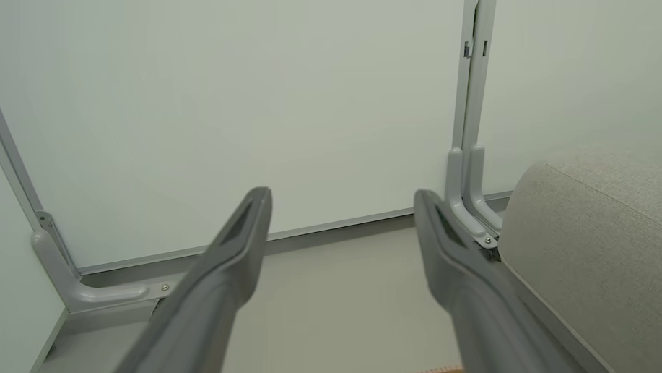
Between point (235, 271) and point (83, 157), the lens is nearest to point (235, 271).
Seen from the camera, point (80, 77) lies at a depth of 64.4 centimetres.
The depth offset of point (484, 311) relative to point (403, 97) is -76.0 centimetres.
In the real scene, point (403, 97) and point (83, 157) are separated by 69.8 centimetres, point to point.
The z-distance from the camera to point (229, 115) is 74.4 centimetres.
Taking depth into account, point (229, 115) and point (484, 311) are 73.9 centimetres apart.
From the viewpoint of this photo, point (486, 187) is 100.2 centimetres away.
